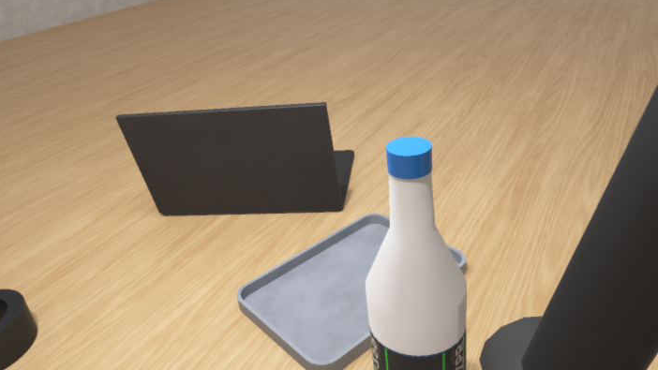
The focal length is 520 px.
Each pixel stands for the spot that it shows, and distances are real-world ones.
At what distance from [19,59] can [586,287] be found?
2.609m

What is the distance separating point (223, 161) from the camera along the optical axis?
2.670 feet

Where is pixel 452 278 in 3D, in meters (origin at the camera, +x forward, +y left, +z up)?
(0.373, -0.088, -0.067)

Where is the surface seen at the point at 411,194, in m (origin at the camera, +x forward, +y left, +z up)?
(0.346, -0.055, -0.006)

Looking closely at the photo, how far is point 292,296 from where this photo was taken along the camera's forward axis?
2.238 feet

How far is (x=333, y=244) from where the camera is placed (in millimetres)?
772

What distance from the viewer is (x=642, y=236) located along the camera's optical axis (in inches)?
8.20

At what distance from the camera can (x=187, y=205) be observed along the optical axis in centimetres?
88.6

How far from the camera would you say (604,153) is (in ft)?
3.064

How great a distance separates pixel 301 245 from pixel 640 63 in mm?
1082

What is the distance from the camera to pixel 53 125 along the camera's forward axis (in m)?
1.426

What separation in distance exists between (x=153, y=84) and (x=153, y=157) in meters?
0.941

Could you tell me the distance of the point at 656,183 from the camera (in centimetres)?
20.0

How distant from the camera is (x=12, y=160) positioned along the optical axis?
4.022 feet

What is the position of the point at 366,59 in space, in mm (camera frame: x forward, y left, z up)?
(1655, -121, 401)

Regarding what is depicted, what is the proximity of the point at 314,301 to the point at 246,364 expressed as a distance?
12.0 cm
